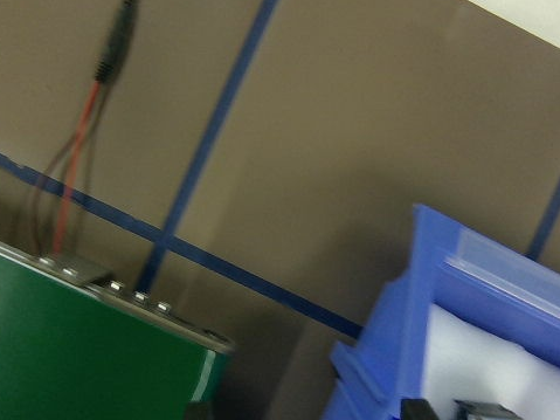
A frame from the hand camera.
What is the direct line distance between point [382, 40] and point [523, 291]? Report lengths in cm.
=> ~19 cm
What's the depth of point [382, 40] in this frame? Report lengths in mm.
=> ~380 mm
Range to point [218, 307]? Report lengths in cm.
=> ~37 cm
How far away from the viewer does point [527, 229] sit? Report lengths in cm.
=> ~39 cm
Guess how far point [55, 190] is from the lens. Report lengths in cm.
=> ~37 cm
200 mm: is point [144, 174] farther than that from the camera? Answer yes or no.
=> yes
